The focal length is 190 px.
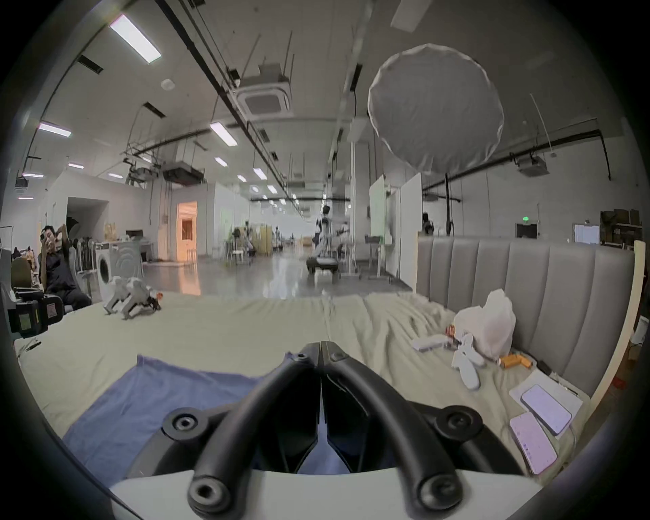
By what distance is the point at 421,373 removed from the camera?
1.310 feet

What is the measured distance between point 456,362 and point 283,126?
7.34m

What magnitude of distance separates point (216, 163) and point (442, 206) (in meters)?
10.10

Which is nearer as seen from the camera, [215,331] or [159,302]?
[215,331]

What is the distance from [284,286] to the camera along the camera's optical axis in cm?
335.5

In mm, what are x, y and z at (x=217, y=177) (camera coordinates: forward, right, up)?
(6544, -4376, 3345)

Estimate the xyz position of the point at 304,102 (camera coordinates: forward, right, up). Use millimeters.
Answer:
(4407, -623, 4646)

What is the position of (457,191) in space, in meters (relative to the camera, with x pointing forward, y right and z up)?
(7.178, 6.084, 3.176)

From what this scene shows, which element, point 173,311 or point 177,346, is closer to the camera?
point 177,346

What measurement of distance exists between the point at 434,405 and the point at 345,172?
740.4 centimetres

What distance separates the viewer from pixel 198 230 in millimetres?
6109

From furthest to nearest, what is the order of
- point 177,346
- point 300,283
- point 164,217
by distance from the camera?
1. point 164,217
2. point 300,283
3. point 177,346

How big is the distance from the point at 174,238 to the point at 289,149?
18.902 feet

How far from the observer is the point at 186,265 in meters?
5.07

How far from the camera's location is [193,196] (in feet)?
19.61

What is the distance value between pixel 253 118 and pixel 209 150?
4.38 m

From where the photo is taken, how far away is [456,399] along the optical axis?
28.6 cm

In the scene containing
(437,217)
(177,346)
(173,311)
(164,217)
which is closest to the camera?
(177,346)

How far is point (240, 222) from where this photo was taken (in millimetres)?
7113

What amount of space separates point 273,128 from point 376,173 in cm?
397.9

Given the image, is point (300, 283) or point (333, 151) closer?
point (300, 283)

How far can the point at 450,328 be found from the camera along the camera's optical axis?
58.8 centimetres

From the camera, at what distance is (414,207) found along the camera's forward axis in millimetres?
2679
